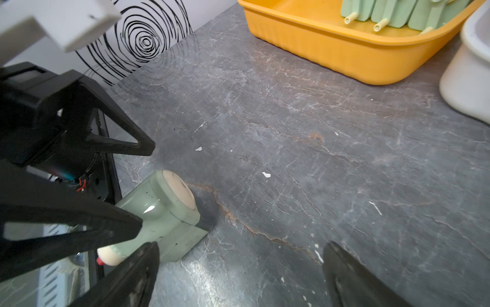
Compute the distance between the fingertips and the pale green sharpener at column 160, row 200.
8.1 cm

